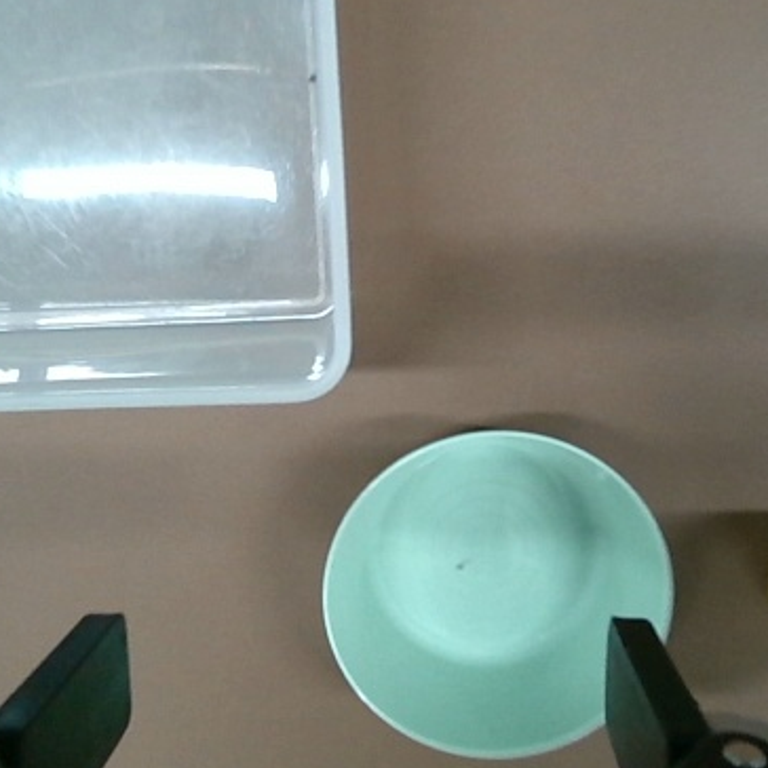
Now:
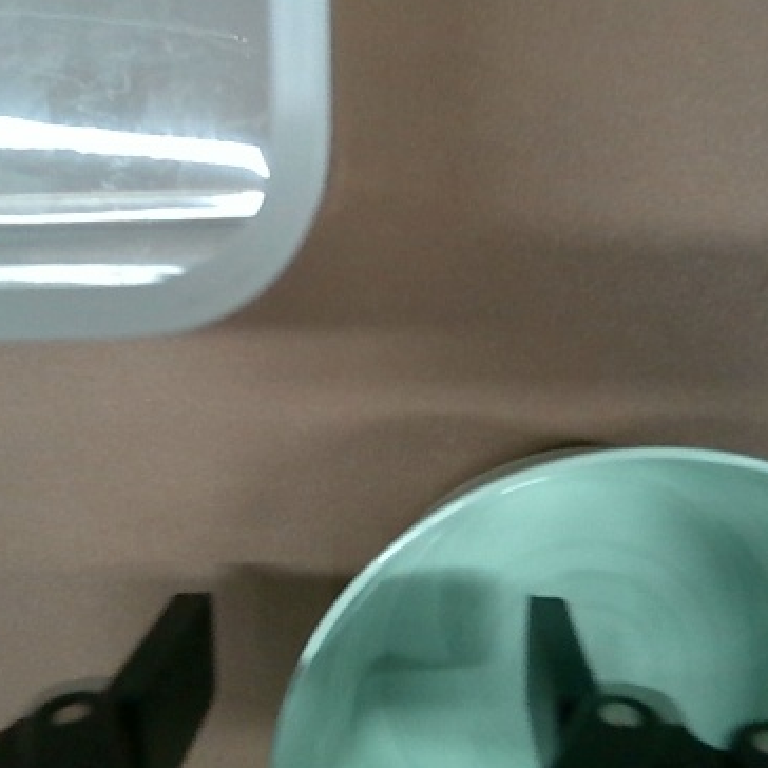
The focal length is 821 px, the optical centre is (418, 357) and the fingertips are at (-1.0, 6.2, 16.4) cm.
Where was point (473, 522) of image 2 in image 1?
[414, 469]
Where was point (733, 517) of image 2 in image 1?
[555, 463]
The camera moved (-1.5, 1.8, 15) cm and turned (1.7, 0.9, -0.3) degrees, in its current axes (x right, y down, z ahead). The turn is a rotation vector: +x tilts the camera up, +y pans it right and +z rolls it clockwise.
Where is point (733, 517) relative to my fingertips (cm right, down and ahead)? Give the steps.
In image 1: (555, 463)
Lens distortion: small
Without the rotation = (555, 463) rotated by (-1.7, -0.9, 0.3) degrees = (542, 488)
Disparity in x = 542 - 733 = -191 px
Pixels from centre = 542 - 418 = 124 px
Depth = (focal length * move right - pixels from centre * move ahead) / disparity = (821 * (-1.5) - 124 * 15) / (-191) = (-1231.5 - 1860) / (-191) = -3091.5 / (-191) = 16.2 cm
Right of the camera = (x - centre x) * depth / focal length = (733 - 418) * 16.2 / 821 = 6.2 cm
Down from the camera = (y - centre y) * depth / focal length = (517 - 357) * 16.2 / 821 = 3.2 cm
From the fingertips = (right, down, depth) - fingertips = (6.2, 3.2, 16.2) - (-1.0, 6.2, 16.4) = (7.2, -3.0, -0.2) cm
Is that point where the fingertips would close? no
